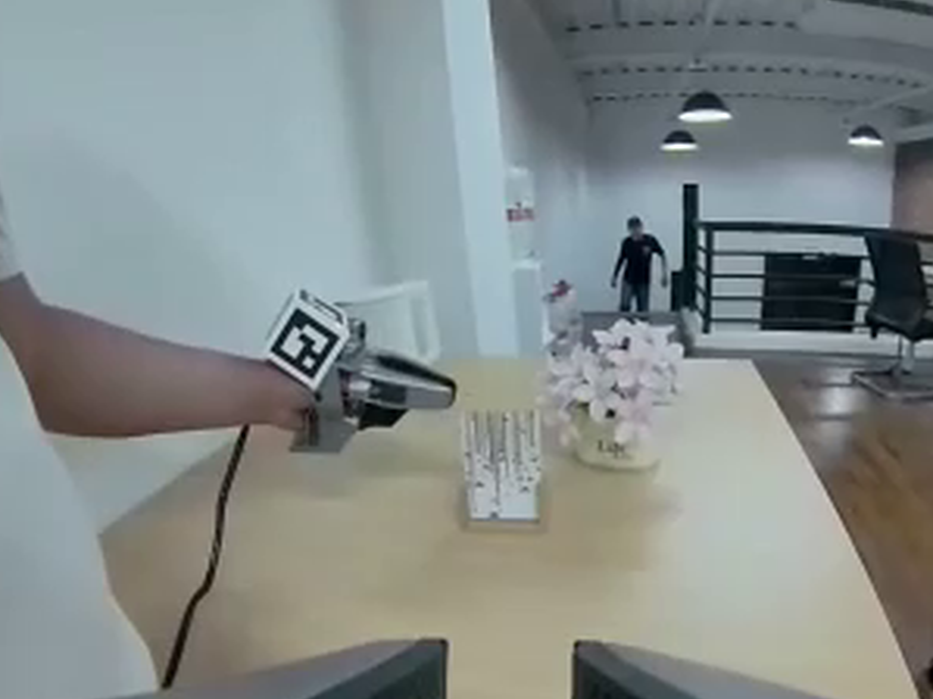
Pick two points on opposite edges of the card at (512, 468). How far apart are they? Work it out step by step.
Physical size ≈ 8.7 cm
Edges: (463, 468), (541, 468)
Size in pixels = 541 - 463 = 78 px
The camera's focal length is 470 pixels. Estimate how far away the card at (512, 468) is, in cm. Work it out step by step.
Distance from the camera = focal length × physical size / size in pixels = 470 × 8.7 / 78 = 52.4 cm
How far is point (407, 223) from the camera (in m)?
1.326
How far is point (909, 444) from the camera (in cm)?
192.7
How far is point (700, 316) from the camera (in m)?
3.418
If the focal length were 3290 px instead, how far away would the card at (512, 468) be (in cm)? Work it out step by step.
Distance from the camera = focal length × physical size / size in pixels = 3290 × 8.7 / 78 = 367.0 cm
